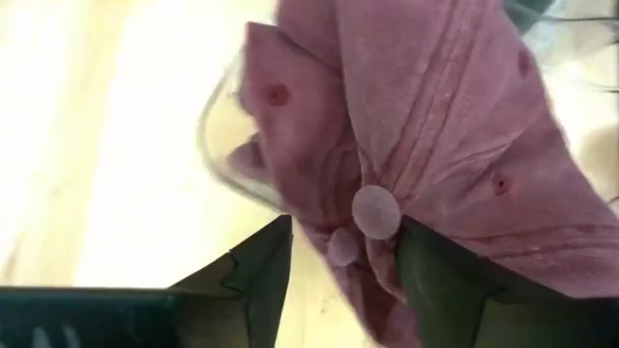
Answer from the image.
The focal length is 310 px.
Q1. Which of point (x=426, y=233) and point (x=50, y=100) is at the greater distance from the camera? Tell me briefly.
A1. Ranking point (x=426, y=233) and point (x=50, y=100) by depth, the farther comes out as point (x=50, y=100).

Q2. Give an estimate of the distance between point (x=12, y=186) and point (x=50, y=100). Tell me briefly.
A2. A string stretched from point (x=12, y=186) to point (x=50, y=100) would measure 7.9 centimetres.

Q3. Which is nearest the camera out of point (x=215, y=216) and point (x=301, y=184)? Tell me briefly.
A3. Between point (x=215, y=216) and point (x=301, y=184), the one that comes first in depth is point (x=301, y=184).

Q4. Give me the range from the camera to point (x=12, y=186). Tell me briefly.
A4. Point (x=12, y=186) appears at a camera distance of 25.9 centimetres.

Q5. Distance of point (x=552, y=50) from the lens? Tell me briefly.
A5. In camera coordinates, point (x=552, y=50) has a depth of 29.1 centimetres.

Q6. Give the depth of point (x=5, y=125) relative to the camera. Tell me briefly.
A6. The z-distance from the camera to point (x=5, y=125) is 26.6 centimetres.

